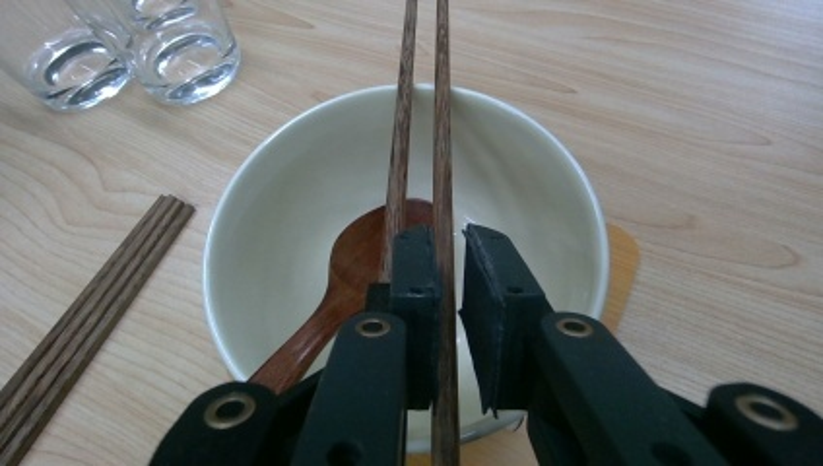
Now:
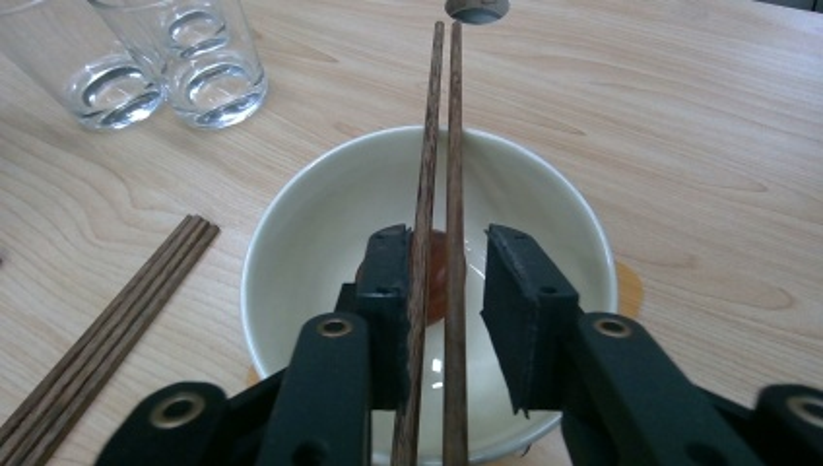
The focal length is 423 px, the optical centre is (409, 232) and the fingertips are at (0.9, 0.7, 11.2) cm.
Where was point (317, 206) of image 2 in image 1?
[286, 178]
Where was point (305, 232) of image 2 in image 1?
[275, 206]
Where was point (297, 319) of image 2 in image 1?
[276, 303]
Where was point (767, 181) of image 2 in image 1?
[771, 133]
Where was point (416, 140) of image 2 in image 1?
[389, 101]
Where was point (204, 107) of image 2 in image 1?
[175, 81]
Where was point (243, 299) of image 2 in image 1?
[206, 281]
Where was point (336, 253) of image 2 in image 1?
[311, 228]
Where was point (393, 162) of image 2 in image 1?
[366, 126]
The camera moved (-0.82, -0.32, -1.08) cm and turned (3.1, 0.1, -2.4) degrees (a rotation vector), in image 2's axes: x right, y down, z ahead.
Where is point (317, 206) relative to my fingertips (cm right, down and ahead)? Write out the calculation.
Same point in image 1: (286, 178)
Lens distortion: small
Without the rotation = (286, 178) rotated by (-3.1, -0.1, 2.4) degrees = (288, 196)
Disparity in x = 288 - 317 = -29 px
Pixels from centre = 288 - 409 = -121 px
Depth = (focal length × move right - pixels from centre × move ahead) / disparity = (423 × (-0.82) - (-121) × (-1.08)) / (-29) = (-346.86 - 130.68) / (-29) = -477.54 / (-29) = 16.5 cm
Right of the camera = (x - centre x) × depth / focal length = (317 - 409) × 16.5 / 423 = -3.6 cm
Down from the camera = (y - centre y) × depth / focal length = (206 - 232) × 16.5 / 423 = -1.0 cm
From the fingertips = (right, down, depth) - fingertips = (-3.6, -1.0, 16.5) - (0.9, 0.7, 11.2) = (-4.5, -1.7, 5.3) cm
Between the fingers? no
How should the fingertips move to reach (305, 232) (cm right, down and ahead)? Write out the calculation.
Same point in image 1: (275, 206)
Lens distortion: small
Without the rotation = (275, 206) rotated by (-3.1, -0.1, 2.4) degrees = (275, 223)
Disparity in x = 275 - 305 = -30 px
Pixels from centre = 275 - 409 = -134 px
Depth = (focal length × move right - pixels from centre × move ahead) / disparity = (423 × (-0.82) - (-134) × (-1.08)) / (-30) = (-346.86 - 144.72) / (-30) = -491.58 / (-30) = 16.4 cm
Right of the camera = (x - centre x) × depth / focal length = (305 - 409) × 16.4 / 423 = -4.0 cm
Down from the camera = (y - centre y) × depth / focal length = (232 - 232) × 16.4 / 423 = 0.0 cm
From the fingertips = (right, down, depth) - fingertips = (-4.0, 0.0, 16.4) - (0.9, 0.7, 11.2) = (-4.9, -0.7, 5.2) cm
Between the fingers? no
